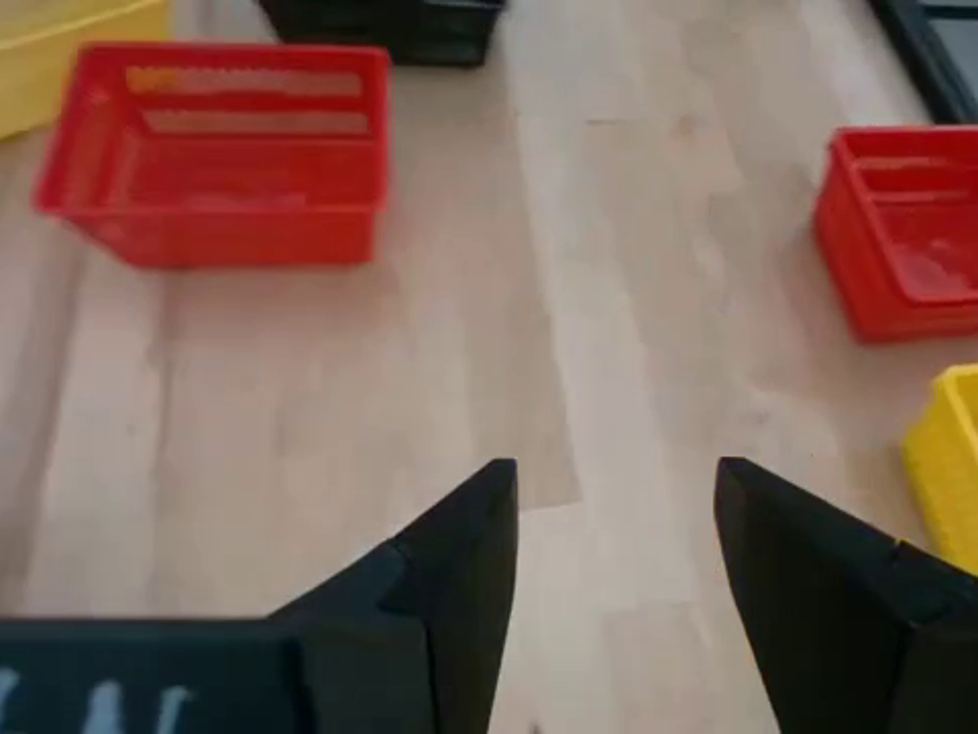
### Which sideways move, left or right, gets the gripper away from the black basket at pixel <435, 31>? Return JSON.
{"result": "right"}

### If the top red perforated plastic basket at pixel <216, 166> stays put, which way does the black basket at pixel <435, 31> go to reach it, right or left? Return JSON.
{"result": "left"}

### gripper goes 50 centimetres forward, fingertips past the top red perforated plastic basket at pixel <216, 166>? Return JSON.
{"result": true}

